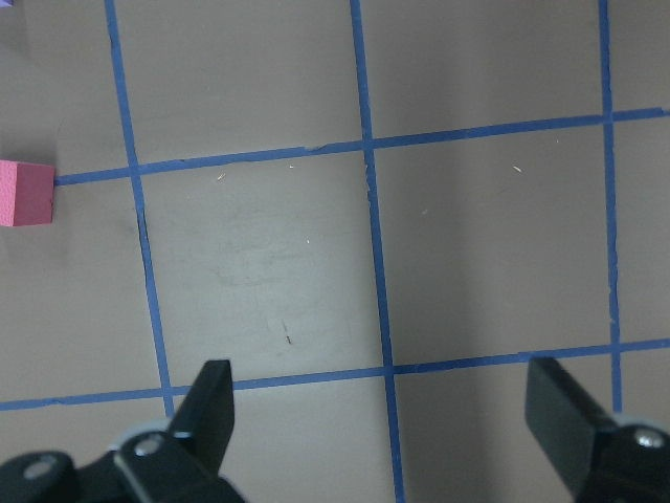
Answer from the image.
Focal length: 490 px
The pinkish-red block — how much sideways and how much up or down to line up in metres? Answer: left: 0.319 meters and up: 0.037 meters
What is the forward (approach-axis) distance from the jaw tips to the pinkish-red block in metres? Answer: ~0.309 meters
